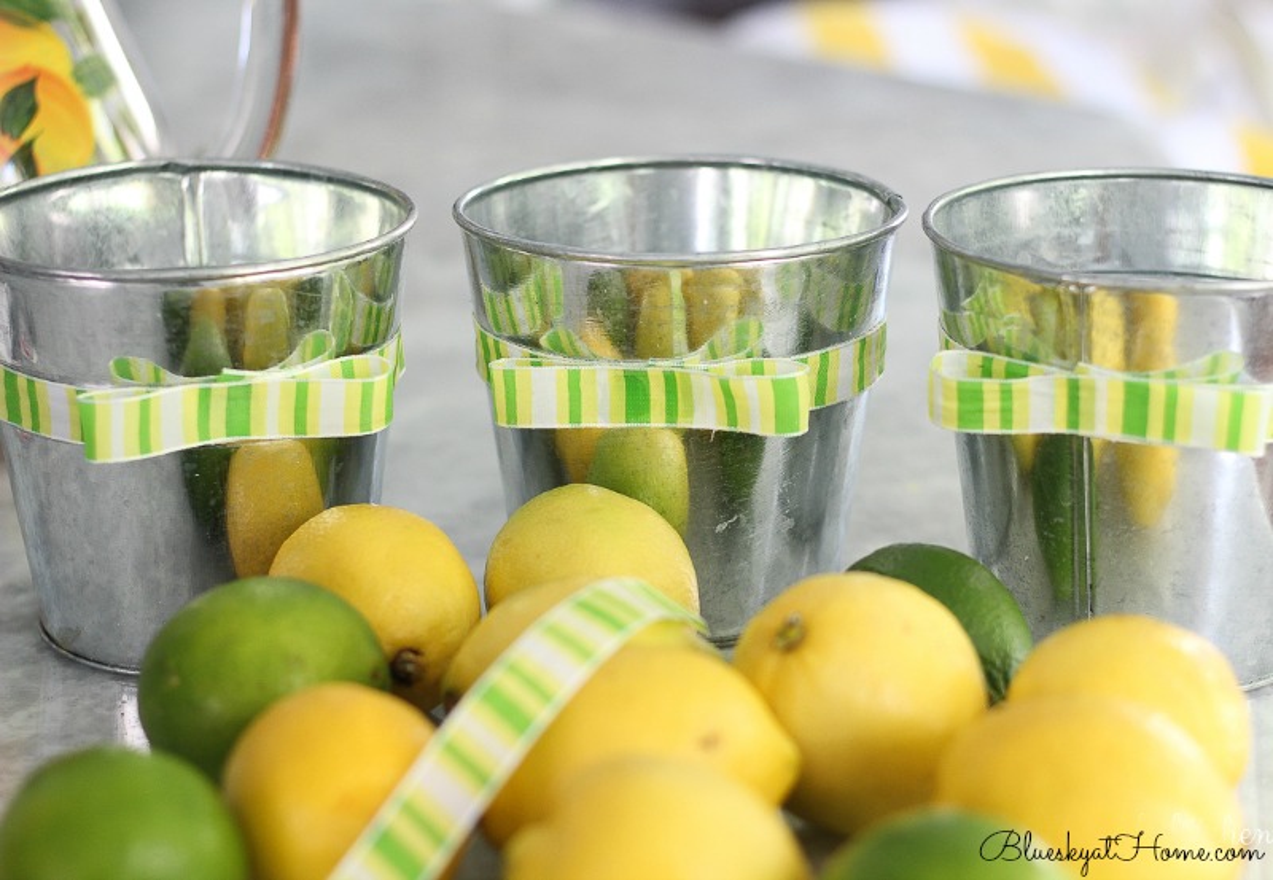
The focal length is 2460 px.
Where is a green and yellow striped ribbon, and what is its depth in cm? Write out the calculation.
Pixel: (673, 387)
Endpoints: (492, 387), (877, 377)
Size in pixels = √((877 − 492)² + (387 − 377)²) = 385 px
Actual size ≈ 10.7 cm
Depth = focal length × actual size ÷ size in pixels = 2460 × 10.7 ÷ 385 = 68.4 cm
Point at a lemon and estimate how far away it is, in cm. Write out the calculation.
Pixel: (651, 726)
Endpoints: (492, 802), (766, 707)
Size in pixels = √((766 − 492)² + (802 − 707)²) = 290 px
Actual size ≈ 6.8 cm
Depth = focal length × actual size ÷ size in pixels = 2460 × 6.8 ÷ 290 = 57.7 cm
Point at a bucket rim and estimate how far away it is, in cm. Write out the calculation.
Pixel: (681, 258)
Endpoints: (452, 214), (907, 210)
Size in pixels = √((907 − 452)² + (214 − 210)²) = 455 px
Actual size ≈ 13.1 cm
Depth = focal length × actual size ÷ size in pixels = 2460 × 13.1 ÷ 455 = 70.8 cm
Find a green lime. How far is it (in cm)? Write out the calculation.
Pixel: (245, 662)
Endpoints: (140, 710), (357, 611)
Size in pixels = √((357 − 140)² + (710 − 611)²) = 239 px
Actual size ≈ 5.8 cm
Depth = focal length × actual size ÷ size in pixels = 2460 × 5.8 ÷ 239 = 59.7 cm
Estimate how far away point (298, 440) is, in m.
0.686
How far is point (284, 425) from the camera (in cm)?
67.4
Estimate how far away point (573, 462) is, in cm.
70.2
